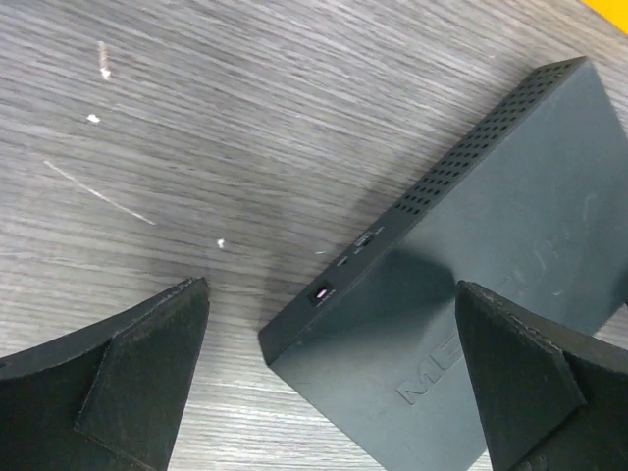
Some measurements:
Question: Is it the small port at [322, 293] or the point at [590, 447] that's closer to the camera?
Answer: point at [590, 447]

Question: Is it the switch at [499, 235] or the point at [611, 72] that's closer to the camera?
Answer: switch at [499, 235]

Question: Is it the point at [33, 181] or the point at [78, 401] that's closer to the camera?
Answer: point at [78, 401]

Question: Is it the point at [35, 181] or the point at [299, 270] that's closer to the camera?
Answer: point at [35, 181]

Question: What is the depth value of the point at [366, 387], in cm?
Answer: 15.0

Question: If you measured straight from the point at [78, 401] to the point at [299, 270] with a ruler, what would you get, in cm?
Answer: 9.4

